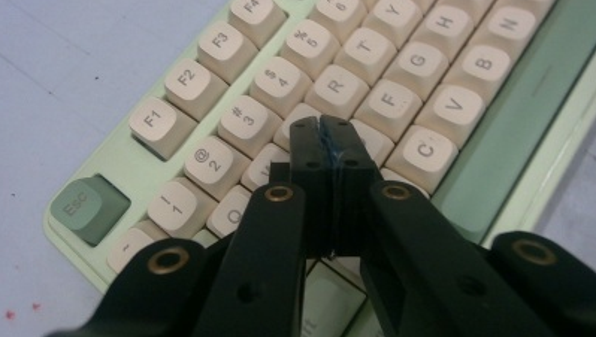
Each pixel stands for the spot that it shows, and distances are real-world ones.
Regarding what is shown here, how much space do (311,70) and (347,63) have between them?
13mm

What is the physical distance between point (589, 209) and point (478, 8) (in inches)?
3.27

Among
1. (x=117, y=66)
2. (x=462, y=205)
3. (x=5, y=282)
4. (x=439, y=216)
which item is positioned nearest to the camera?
(x=439, y=216)

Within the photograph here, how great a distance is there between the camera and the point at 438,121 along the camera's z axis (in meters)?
0.105

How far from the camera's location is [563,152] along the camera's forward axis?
104 millimetres

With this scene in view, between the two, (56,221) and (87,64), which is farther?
(87,64)

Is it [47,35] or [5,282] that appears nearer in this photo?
[5,282]

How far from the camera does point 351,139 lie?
91 mm

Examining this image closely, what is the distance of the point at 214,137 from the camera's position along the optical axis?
0.111m

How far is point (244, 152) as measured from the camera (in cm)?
11.4

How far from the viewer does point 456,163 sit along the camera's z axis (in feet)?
0.342

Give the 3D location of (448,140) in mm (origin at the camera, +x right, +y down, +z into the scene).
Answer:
(48, -9, 101)

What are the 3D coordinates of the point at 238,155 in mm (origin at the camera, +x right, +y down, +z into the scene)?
(-20, -4, 111)

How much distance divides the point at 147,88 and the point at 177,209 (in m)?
0.094

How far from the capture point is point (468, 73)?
10.8 cm

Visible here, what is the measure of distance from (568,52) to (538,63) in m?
0.011

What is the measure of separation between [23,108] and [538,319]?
0.238 m

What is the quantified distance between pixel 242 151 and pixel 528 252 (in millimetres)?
86

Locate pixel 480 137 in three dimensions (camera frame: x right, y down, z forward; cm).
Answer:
(5.9, -1.0, 10.3)

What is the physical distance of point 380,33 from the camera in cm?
12.0

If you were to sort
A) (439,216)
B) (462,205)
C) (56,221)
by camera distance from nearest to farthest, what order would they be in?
(439,216) → (462,205) → (56,221)

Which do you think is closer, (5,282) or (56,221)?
(56,221)

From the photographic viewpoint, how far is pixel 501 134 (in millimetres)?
101
